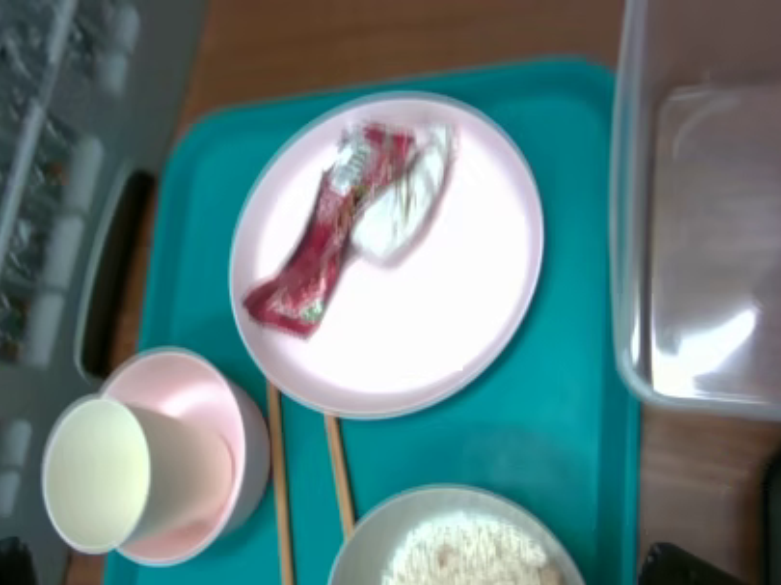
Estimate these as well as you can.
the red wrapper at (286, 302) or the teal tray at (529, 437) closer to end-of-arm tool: The teal tray.
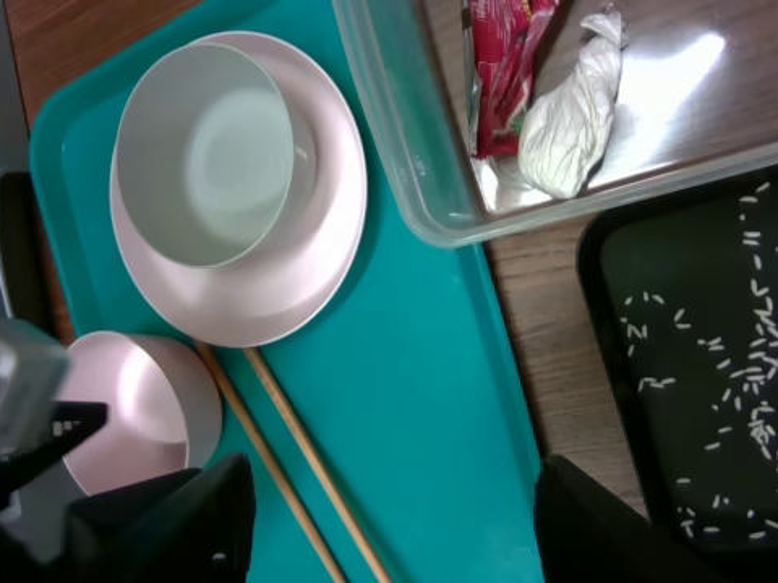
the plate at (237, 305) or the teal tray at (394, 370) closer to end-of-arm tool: The teal tray.
